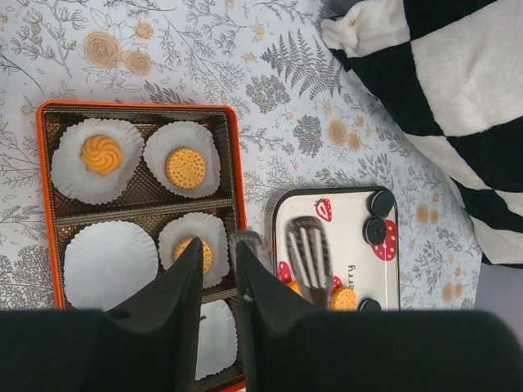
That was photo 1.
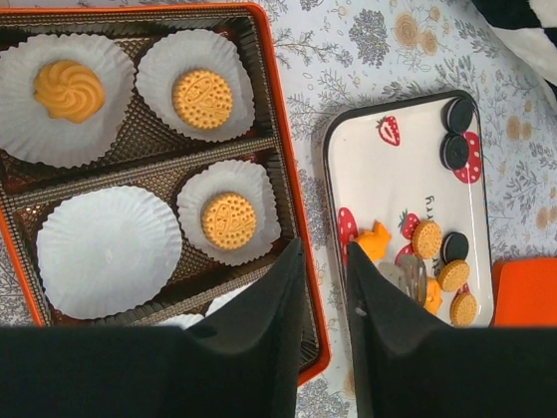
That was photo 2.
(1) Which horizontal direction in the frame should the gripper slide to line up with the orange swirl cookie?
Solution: left
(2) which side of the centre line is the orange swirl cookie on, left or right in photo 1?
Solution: left
